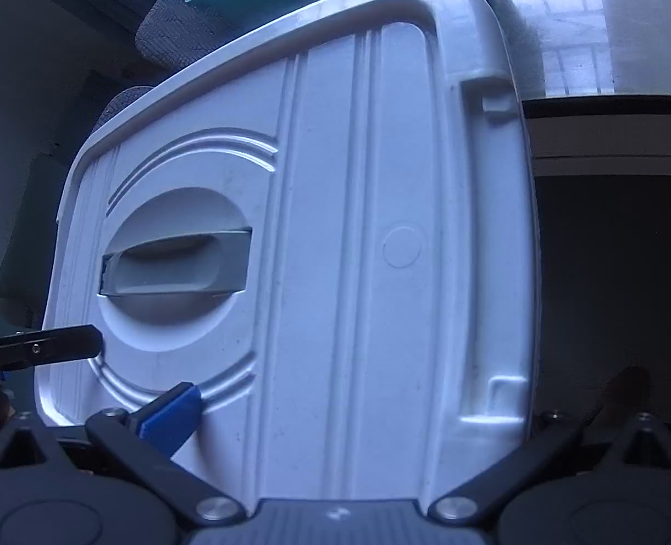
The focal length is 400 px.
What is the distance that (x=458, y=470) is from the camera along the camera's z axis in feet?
0.268

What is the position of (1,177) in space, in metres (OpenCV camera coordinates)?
(-1.401, -0.422, 1.270)

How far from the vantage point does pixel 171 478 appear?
62 mm

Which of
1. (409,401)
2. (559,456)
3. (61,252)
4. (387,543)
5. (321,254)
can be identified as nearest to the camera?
(387,543)

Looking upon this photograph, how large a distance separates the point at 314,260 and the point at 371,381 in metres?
0.039

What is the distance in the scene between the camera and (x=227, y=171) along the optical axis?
0.151m

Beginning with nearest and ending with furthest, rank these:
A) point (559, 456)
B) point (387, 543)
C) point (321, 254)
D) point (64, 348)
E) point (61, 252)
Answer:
point (387, 543), point (559, 456), point (321, 254), point (64, 348), point (61, 252)

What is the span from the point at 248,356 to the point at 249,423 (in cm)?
2.1

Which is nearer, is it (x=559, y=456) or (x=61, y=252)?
(x=559, y=456)

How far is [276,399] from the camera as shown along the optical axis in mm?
117

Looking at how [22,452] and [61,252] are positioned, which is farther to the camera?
[61,252]

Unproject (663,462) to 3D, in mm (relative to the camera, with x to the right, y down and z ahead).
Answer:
(68, 38, 58)

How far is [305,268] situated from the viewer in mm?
122

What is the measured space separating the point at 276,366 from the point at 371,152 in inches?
2.75

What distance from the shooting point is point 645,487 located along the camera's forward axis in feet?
0.157

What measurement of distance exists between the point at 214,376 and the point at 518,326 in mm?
98

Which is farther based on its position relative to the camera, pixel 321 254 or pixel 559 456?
pixel 321 254

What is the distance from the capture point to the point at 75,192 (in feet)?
0.754

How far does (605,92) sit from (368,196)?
237 millimetres

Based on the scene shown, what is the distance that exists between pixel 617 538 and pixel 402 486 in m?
0.061

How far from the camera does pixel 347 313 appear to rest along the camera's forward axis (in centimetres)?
11.2

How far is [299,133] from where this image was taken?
0.443 ft

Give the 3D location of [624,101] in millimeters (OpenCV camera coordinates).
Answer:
(196, -120, 212)
